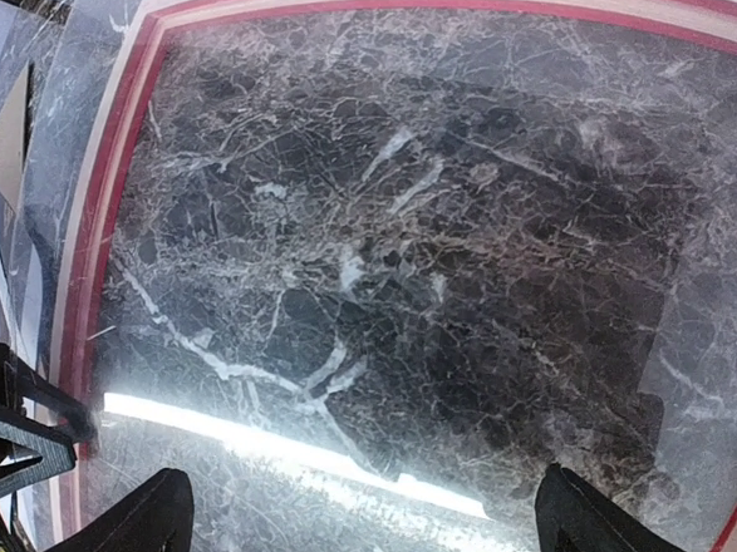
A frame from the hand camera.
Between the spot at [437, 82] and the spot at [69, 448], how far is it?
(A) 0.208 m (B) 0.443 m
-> (A) 0.208 m
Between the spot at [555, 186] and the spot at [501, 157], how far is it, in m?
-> 0.019 m
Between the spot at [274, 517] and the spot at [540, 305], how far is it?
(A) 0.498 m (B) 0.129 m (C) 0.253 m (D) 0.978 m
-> (B) 0.129 m
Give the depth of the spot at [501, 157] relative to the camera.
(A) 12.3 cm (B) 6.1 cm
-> (A) 12.3 cm
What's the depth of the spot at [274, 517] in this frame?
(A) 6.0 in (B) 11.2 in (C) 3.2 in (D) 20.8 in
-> (A) 6.0 in
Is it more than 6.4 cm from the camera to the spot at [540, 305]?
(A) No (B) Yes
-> (B) Yes
